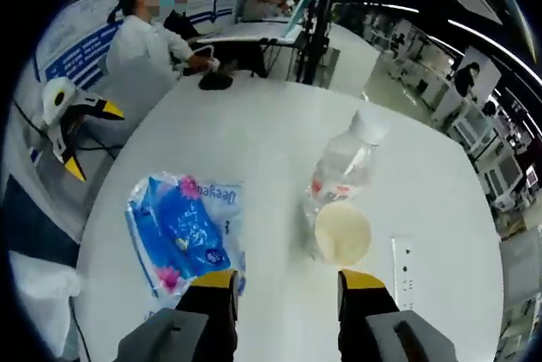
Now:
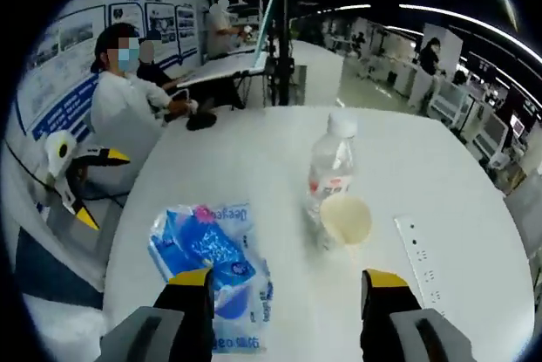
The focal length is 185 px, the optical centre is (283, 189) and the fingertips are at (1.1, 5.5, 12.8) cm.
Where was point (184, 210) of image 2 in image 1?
[169, 179]
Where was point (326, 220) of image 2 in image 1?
[320, 229]
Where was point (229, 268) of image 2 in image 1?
[203, 254]
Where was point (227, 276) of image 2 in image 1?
[199, 262]
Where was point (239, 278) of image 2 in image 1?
[211, 267]
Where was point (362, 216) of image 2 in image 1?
[360, 235]
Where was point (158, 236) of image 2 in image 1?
[137, 202]
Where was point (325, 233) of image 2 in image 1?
[315, 243]
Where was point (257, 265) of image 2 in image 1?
[234, 257]
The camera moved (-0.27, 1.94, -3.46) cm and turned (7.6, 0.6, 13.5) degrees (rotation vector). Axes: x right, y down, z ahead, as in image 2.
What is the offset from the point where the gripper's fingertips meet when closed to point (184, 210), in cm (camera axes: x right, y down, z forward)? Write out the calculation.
Same point in image 1: (169, 179)
Lens distortion: significant, but it mostly cancels in the depth
Without the rotation = (169, 179) rotated by (-7.6, -0.6, -13.5) degrees = (169, 231)
Disparity in y = 231 - 210 = 21 px
Pixels from centre = 231 - 189 = 42 px
Depth = (focal length · move down - pixels from centre · move ahead) / disparity = (185 · 1.94 - 42 · (-3.46)) / 21 = (358.9 - (-145.32)) / 21 = 504.22 / 21 = 24.0 cm
Right of the camera ≈ -14.4 cm
Down from the camera ≈ 3.1 cm
From the fingertips = (right, down, depth) - fingertips = (-14.4, 3.1, 24.0) - (1.1, 5.5, 12.8) = (-15.5, -2.4, 11.2) cm
Is that point where the fingertips would close? no
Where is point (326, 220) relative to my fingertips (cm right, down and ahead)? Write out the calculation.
Same point in image 1: (320, 229)
Lens distortion: small
Without the rotation = (320, 229) rotated by (-7.6, -0.6, -13.5) degrees = (331, 245)
Disparity in y = 245 - 220 = 25 px
Pixels from centre = 245 - 189 = 56 px
Depth = (focal length · move down - pixels from centre · move ahead) / disparity = (185 · 1.94 - 56 · (-3.46)) / 25 = (358.9 - (-193.76)) / 25 = 552.66 / 25 = 22.1 cm
Right of the camera = (x - centre x) · depth / focal length = (326 - 283) · 22.1 / 185 = 5.1 cm
Down from the camera = (y - centre y) · depth / focal length = (220 - 189) · 22.1 / 185 = 3.7 cm
From the fingertips = (right, down, depth) - fingertips = (5.1, 3.7, 22.1) - (1.1, 5.5, 12.8) = (4.0, -1.8, 9.3) cm
Is that point where the fingertips would close? no
